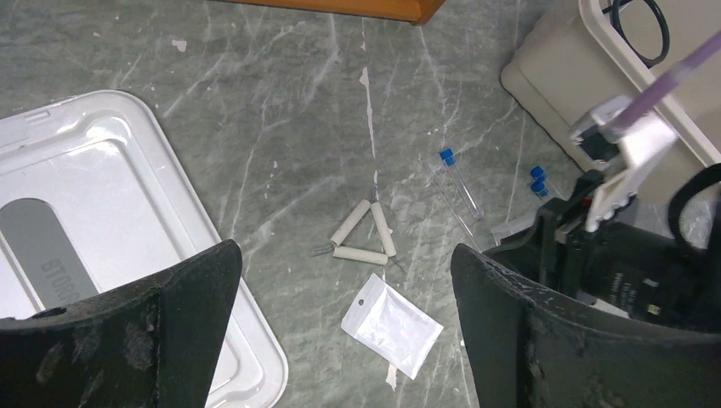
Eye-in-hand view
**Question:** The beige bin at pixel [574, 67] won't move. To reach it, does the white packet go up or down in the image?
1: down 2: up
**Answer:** 2: up

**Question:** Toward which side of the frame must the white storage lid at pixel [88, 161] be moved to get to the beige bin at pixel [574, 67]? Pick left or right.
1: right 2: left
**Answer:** 1: right

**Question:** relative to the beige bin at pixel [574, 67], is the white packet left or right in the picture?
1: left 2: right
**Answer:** 1: left

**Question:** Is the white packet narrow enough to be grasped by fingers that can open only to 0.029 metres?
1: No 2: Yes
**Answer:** 1: No

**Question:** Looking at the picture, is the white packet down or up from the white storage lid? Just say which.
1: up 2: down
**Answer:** 2: down

